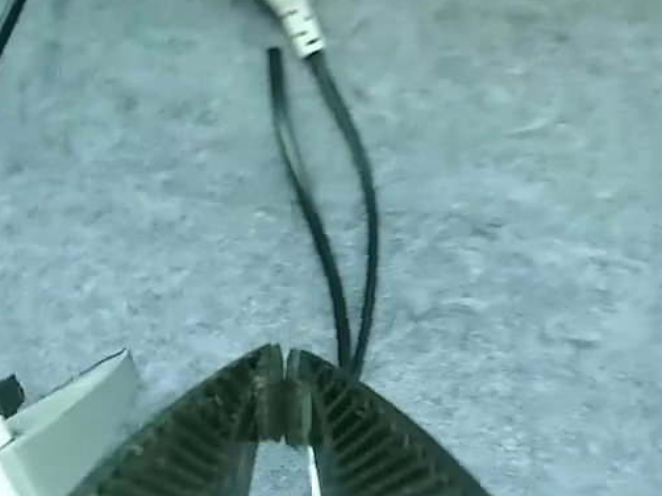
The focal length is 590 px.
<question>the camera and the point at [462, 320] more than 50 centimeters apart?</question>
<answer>No</answer>
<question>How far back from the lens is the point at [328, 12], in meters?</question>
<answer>0.212 meters</answer>
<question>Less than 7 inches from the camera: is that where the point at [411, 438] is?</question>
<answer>Yes</answer>
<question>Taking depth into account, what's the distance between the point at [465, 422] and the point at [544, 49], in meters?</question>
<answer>0.141 meters</answer>
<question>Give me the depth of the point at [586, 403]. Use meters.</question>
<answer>0.225 meters</answer>
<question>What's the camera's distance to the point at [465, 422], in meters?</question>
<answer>0.233 meters</answer>
